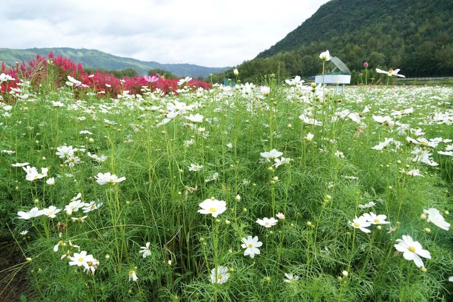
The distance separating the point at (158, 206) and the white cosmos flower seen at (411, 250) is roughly 584 mm.
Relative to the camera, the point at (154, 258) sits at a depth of 752 mm.
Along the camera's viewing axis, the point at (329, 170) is 861 mm out.
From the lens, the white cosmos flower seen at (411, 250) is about 581 mm away.
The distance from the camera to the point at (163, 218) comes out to 826 mm.
